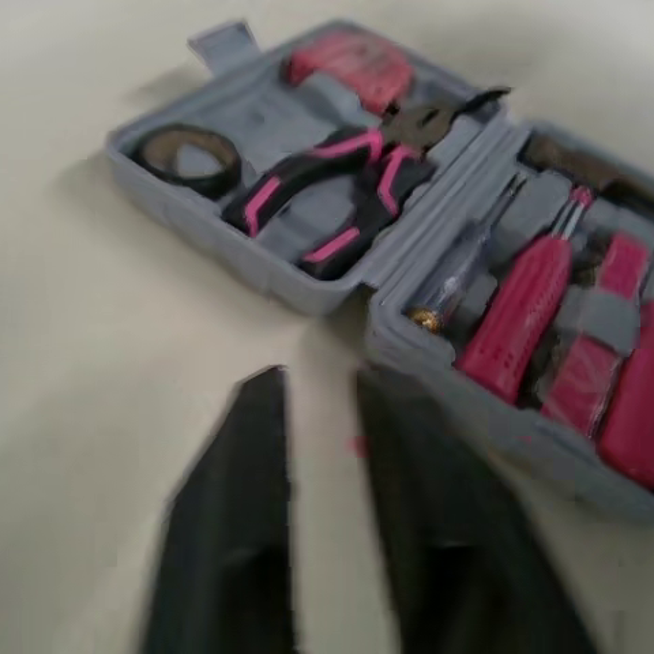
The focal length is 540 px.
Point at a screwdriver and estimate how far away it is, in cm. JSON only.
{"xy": [497, 353], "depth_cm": 17.8}
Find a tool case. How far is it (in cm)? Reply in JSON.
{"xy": [274, 119], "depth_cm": 24.5}
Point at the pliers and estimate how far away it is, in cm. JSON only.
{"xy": [386, 156], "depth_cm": 23.8}
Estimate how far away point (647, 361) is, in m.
0.190
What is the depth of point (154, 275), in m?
0.186
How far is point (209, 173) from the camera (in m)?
0.208
